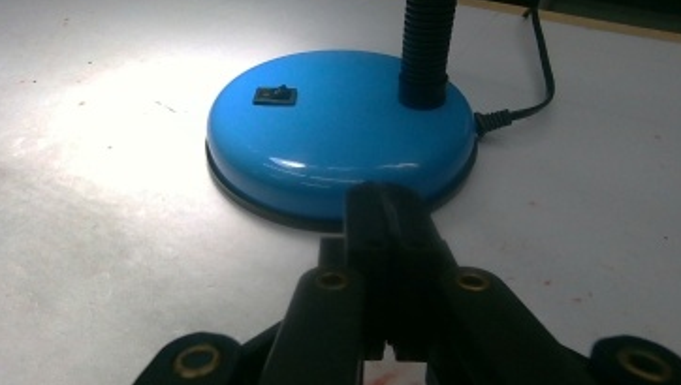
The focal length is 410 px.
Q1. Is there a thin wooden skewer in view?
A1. No.

Q2. What's the z-distance of pixel (29,169) from the camera?
A2. 20.8 cm.

Q3. How far is pixel (268,216) from where the picture was taken?
A3. 18.1 cm.

Q4. Report the depth value at the small black switch.
A4. 21.0 cm.

